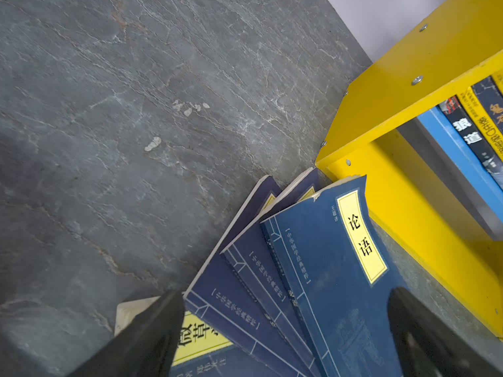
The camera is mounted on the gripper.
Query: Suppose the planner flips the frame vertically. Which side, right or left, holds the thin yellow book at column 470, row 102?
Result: Right
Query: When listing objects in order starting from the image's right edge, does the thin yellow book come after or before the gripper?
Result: Before
